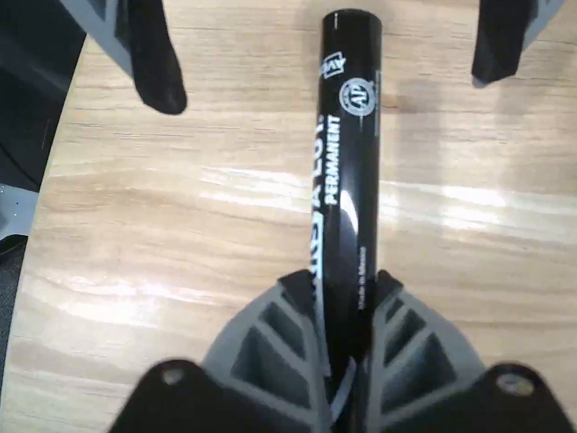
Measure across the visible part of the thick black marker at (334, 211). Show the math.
True span ≈ 1.7 cm
Opposite edges: (312, 211), (377, 213)
Span in pixels = √((377 − 312)² + (213 − 211)²) = 65 px
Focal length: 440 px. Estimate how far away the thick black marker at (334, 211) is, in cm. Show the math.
Depth = focal length × true span ÷ span in pixels = 440 × 1.7 ÷ 65 = 11.5 cm
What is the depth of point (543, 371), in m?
0.198
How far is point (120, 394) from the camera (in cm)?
18.5
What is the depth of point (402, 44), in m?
0.225
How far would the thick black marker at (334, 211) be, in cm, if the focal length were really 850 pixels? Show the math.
Depth = focal length × true span ÷ span in pixels = 850 × 1.7 ÷ 65 = 22.2 cm
